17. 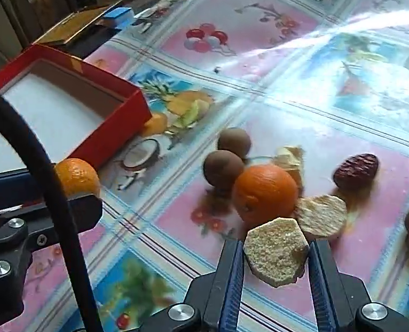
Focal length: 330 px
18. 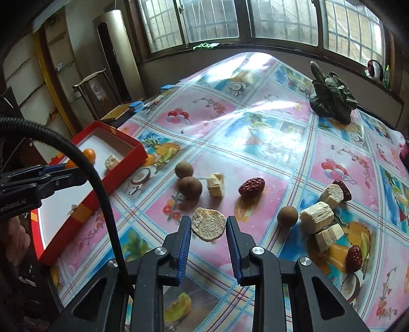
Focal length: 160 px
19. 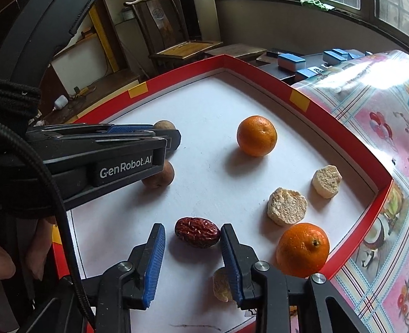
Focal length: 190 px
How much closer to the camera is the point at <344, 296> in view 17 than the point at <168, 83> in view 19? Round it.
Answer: 16cm
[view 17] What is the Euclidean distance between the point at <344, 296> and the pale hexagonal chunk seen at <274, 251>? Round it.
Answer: 4cm
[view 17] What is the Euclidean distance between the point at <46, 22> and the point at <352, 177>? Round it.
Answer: 181cm
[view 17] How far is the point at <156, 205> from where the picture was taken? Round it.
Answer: 21cm
